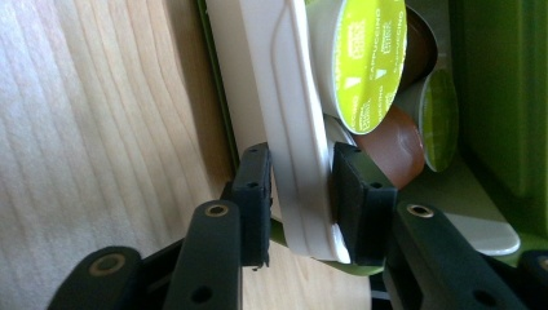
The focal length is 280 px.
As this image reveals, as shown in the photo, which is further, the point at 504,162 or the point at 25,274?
the point at 504,162

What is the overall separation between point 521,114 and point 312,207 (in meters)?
0.09

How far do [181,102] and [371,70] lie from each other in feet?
0.26

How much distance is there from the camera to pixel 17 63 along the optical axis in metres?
0.07

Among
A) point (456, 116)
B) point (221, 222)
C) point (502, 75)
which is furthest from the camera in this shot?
point (456, 116)

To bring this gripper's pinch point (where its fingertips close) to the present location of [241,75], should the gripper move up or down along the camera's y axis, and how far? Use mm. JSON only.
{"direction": "up", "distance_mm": 37}

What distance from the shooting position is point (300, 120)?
8.6 cm

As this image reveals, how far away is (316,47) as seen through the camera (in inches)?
3.15

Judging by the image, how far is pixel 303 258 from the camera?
0.761ft

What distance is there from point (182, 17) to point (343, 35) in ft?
0.25

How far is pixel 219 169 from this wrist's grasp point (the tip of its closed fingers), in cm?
4.5

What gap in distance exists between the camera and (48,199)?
74mm

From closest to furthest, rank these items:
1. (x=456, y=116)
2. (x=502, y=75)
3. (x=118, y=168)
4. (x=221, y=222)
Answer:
(x=221, y=222) → (x=118, y=168) → (x=502, y=75) → (x=456, y=116)

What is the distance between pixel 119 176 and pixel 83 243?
0.02 m

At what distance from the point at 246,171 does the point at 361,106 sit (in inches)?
1.86

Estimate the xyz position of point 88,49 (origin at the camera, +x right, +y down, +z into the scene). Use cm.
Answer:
(-5.7, -3.3, 8.7)

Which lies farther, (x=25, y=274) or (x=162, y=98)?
(x=162, y=98)

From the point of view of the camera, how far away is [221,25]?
125 millimetres

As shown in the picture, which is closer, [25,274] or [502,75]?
[25,274]

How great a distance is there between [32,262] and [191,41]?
0.10m

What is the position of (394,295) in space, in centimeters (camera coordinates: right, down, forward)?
(2.9, 3.4, 6.7)

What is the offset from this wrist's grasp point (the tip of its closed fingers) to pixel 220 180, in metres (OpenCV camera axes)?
(-0.035, 0.006, 0.029)

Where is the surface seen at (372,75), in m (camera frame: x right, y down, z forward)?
(0.036, -0.029, 0.101)

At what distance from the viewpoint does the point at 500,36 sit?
115mm

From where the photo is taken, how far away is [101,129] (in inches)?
3.49

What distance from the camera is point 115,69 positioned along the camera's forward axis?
0.309ft

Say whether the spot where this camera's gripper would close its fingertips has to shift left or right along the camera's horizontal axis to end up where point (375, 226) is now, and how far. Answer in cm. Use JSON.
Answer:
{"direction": "right", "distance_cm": 1.8}
